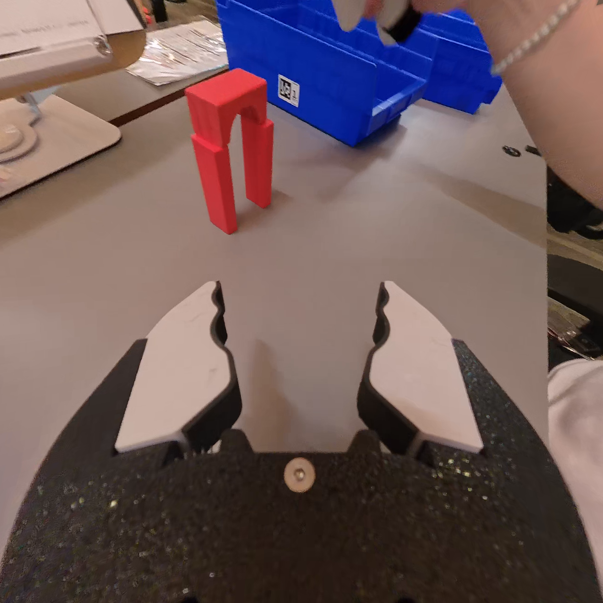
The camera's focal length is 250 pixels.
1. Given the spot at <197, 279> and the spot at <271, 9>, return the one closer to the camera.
spot at <197, 279>
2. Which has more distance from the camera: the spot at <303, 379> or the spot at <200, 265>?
spot at <200, 265>
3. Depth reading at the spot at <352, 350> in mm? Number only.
228
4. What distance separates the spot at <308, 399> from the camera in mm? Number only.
202
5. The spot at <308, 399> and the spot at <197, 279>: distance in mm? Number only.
151
